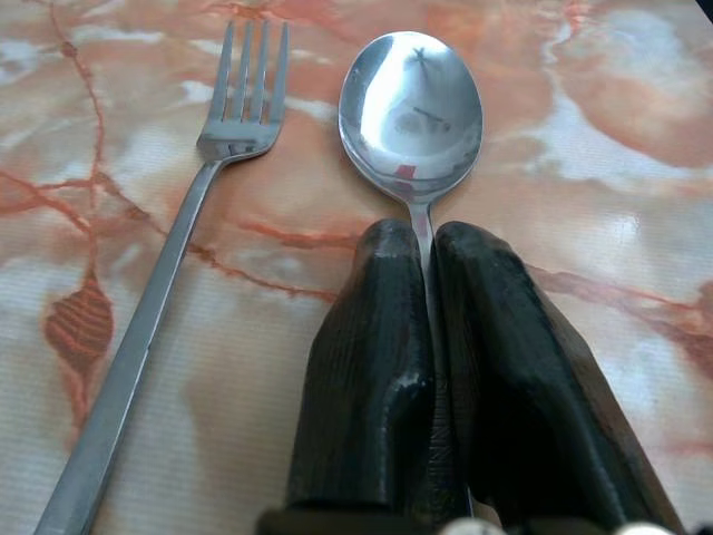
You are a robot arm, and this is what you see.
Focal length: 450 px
How far off is the surface at <457, 433> from whoever took this picture? (in cm) Digits only.
6.8
Report the depth value at the fork @ <168, 280>. (in cm) Digits only.
10.1
how far away is the surface at <265, 322> from the camera in this shot
(in cm) Digits only.
9.9
Measured from the camera, is the spoon @ <412, 112> farther than the surface at <312, 71>?
No
Depth to the surface at <663, 472>, please. (in cm) Digits only.
8.5
What's the range from the camera to the surface at <263, 197>? (in cm) Digits only.
11.9
Guess how far the surface at <597, 326> is from the lens. (in cm) Digits only.
10.3
Tell me how far into the scene the surface at <302, 227> sits, measured from the camera. (in cm) Digits only.
11.5
